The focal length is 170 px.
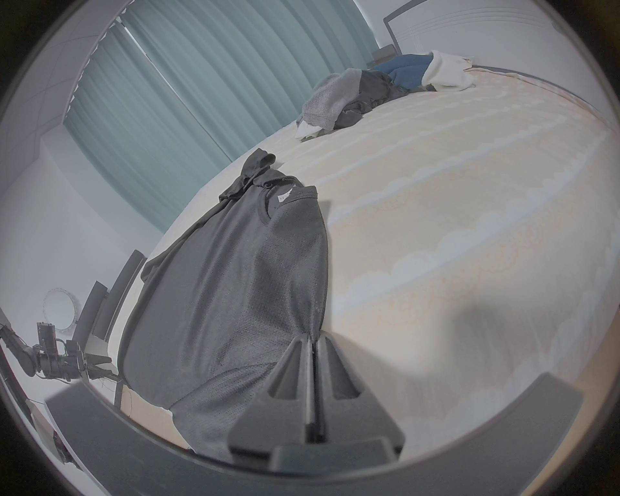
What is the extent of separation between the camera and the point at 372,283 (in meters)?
0.090

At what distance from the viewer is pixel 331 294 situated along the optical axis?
99 mm

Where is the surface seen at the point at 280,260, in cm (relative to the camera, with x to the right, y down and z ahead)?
(-2.1, 0.9, 12.2)

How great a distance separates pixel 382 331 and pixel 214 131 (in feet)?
6.101

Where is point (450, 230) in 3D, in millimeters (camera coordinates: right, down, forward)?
(85, -11, 81)

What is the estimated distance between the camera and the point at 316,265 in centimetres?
10.9

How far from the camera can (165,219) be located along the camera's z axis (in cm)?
186.8

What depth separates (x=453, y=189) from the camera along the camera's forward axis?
95 millimetres

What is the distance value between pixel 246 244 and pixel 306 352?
14.2cm

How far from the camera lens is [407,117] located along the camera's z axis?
20.8cm

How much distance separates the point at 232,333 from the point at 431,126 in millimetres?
320

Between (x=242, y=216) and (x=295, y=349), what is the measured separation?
19.5cm

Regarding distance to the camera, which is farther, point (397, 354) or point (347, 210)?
point (347, 210)

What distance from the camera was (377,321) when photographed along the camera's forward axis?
7.6 centimetres

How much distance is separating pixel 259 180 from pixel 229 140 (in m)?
1.543

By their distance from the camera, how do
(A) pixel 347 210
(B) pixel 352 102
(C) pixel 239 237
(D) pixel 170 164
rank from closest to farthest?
(A) pixel 347 210, (C) pixel 239 237, (B) pixel 352 102, (D) pixel 170 164

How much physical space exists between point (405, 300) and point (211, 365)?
14.3cm

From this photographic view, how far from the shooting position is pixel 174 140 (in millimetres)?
1206

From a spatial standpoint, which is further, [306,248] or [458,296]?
[306,248]

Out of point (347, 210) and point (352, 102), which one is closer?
point (347, 210)

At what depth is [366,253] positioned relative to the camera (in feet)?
0.343

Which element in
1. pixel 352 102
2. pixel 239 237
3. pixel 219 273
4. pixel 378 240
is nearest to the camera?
pixel 378 240

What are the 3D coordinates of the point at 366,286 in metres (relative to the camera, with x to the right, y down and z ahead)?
(0.032, 0.022, 0.091)
